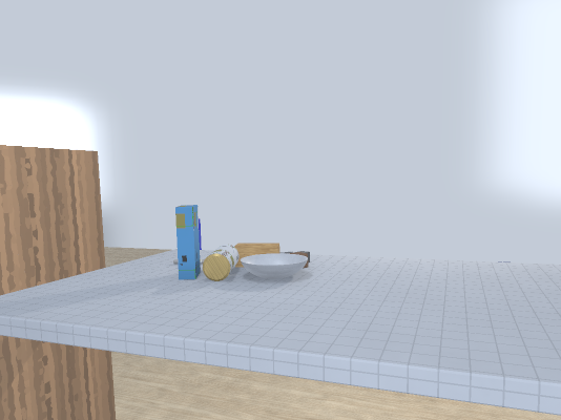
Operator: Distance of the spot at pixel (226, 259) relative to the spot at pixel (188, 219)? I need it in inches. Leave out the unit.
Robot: 4
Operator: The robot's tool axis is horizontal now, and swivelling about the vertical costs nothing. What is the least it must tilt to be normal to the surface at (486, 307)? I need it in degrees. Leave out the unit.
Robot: 90
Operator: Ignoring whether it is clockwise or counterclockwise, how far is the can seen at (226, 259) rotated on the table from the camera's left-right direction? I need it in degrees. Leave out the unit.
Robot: 88
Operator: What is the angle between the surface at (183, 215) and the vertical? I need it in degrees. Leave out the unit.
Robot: 0
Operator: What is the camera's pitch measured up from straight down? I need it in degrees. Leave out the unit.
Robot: 86
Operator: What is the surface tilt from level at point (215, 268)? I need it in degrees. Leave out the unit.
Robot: 90
